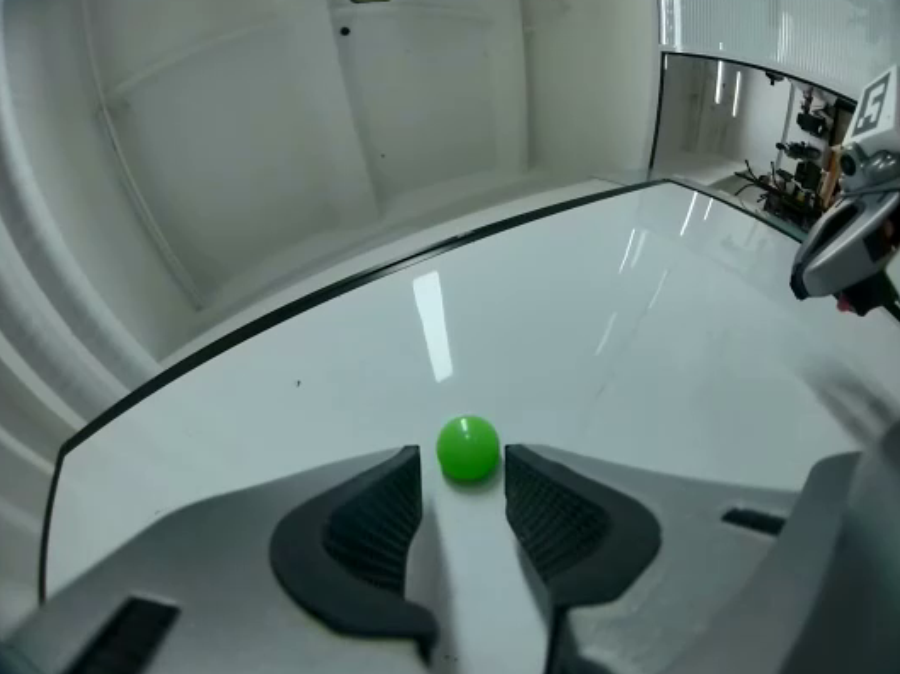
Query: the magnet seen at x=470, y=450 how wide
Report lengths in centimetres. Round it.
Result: About 3 cm.
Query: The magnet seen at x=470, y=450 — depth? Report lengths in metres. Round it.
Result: About 0.11 m.
